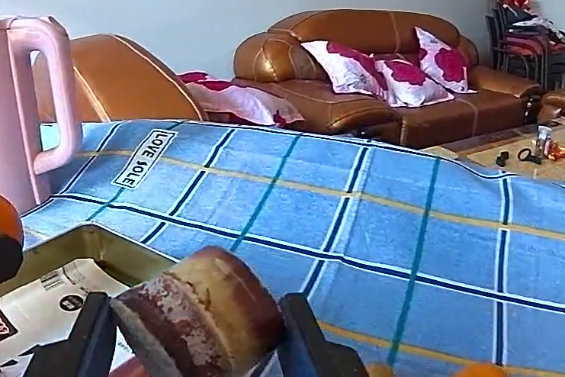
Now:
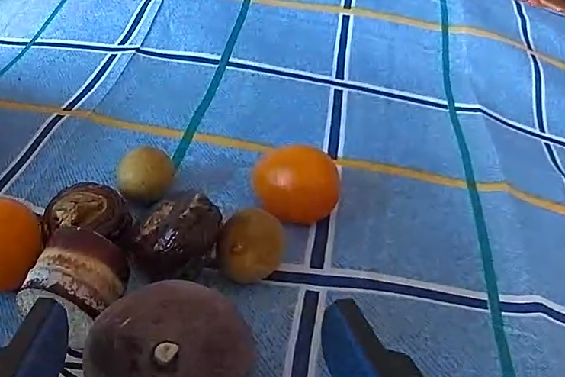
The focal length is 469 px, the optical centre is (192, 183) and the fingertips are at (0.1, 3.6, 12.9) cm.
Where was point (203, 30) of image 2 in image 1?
[393, 243]
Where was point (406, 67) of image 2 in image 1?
[549, 278]
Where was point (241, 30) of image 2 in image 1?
[423, 244]
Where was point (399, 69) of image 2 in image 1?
[544, 280]
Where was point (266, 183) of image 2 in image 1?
out of view
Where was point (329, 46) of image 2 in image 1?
[491, 261]
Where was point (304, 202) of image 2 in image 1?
out of view
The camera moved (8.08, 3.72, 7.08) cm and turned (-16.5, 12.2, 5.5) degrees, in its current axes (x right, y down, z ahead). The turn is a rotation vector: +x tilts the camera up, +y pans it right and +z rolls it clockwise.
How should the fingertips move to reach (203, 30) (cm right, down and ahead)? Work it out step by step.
Same point in image 1: (393, 243)
Lens distortion: too large to triangulate
Depth ≈ 32.8 cm
Right of the camera ≈ 0.8 cm
Down from the camera ≈ -11.1 cm
From the fingertips = (right, down, depth) − fingertips = (0.8, -11.1, 32.8) − (0.1, 3.6, 12.9) = (0.7, -14.7, 19.9) cm
Would closing now pinch that exact spot? no
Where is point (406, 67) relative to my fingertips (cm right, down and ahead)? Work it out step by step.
Same point in image 1: (549, 278)
Lens distortion: too large to triangulate
Depth ≈ 29.9 cm
Right of the camera ≈ 15.1 cm
Down from the camera ≈ -8.2 cm
From the fingertips = (right, down, depth) − fingertips = (15.1, -8.2, 29.9) − (0.1, 3.6, 12.9) = (15.0, -11.8, 17.0) cm
Would closing now pinch that exact spot? no
